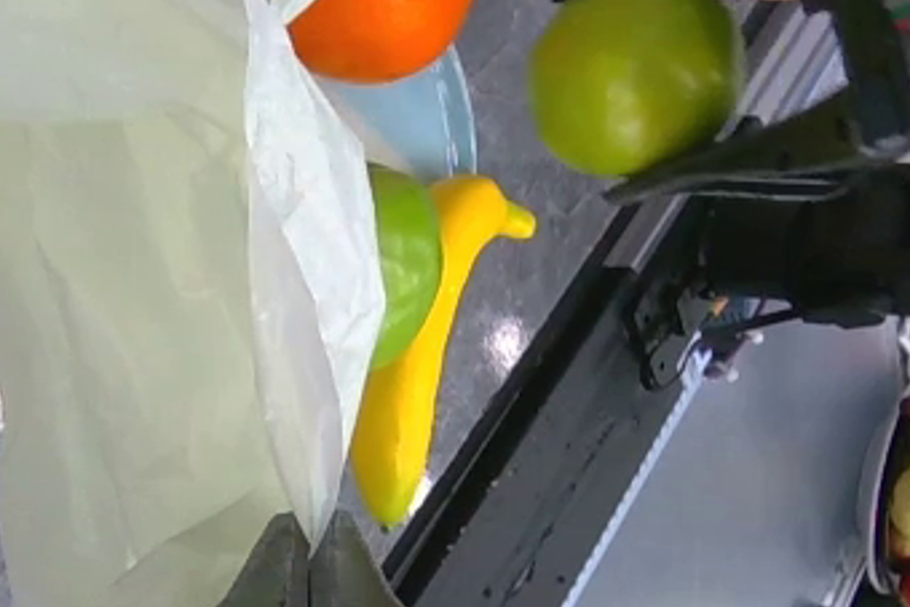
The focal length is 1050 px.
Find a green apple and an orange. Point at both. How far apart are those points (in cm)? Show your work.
Green apple: pixel (638, 65), depth ≈ 34.3 cm
Orange: pixel (381, 22), depth ≈ 34.0 cm
Gap across the image ≈ 8.5 cm
Depth gap = 34.3 − 34.0 = 0.3 cm
Distance = √(gap across the image² + depth gap²) = √(8.5² + 0.3²) = 8.5 cm
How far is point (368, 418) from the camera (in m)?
0.418
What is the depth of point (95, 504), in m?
0.169
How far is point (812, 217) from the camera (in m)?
0.601
